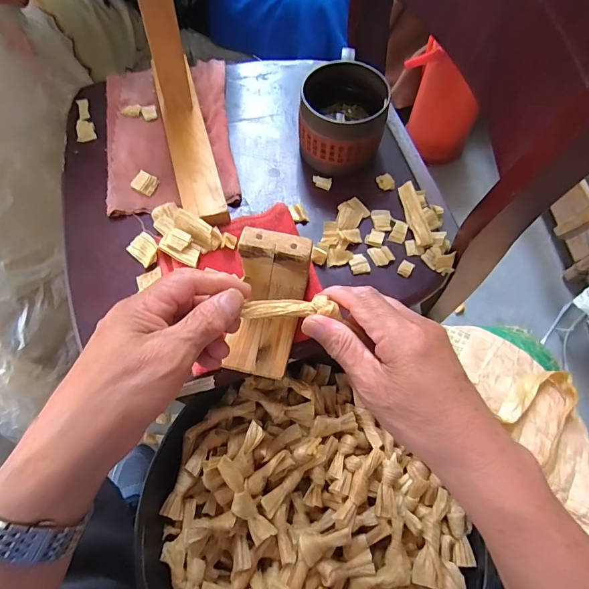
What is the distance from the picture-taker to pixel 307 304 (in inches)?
10.81

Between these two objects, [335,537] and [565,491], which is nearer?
[335,537]

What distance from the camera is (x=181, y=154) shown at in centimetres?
42.7

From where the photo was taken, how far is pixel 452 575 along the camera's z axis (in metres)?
0.347

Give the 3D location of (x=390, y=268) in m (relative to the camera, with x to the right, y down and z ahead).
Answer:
(0.101, -0.028, 0.398)

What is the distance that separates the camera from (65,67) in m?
0.527

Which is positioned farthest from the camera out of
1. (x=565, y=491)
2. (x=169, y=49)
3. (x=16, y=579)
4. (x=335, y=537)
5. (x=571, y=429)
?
(x=571, y=429)

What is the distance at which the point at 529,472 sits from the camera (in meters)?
0.215

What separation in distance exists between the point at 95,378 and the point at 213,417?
221 millimetres

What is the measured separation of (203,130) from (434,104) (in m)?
0.661

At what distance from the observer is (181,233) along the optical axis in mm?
386

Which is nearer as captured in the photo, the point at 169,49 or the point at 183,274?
the point at 183,274

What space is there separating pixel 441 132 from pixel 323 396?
75.4 centimetres

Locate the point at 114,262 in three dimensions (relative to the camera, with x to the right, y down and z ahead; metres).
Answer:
(-0.187, -0.033, 0.391)

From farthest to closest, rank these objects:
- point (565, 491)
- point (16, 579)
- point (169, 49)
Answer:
point (565, 491) → point (169, 49) → point (16, 579)

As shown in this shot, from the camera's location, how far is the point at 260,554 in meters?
0.367

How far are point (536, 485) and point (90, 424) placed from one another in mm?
244

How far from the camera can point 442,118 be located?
34.67 inches

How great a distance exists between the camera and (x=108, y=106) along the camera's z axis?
18.92 inches

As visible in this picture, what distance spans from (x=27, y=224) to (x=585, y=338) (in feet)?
3.291

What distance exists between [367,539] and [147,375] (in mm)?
293

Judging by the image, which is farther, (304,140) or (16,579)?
(304,140)

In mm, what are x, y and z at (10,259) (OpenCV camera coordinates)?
(-374, -46, 496)
